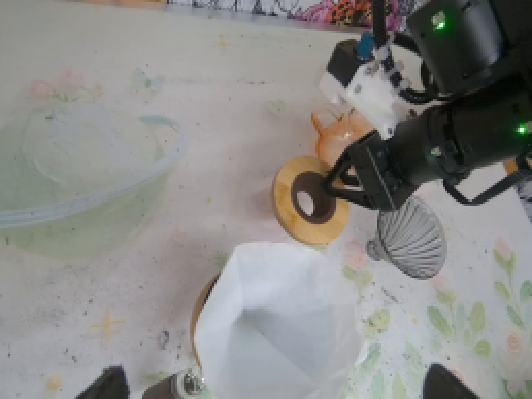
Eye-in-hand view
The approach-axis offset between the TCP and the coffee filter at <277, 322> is 0.127 meters.
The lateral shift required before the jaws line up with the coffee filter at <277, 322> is 0.002 meters right.
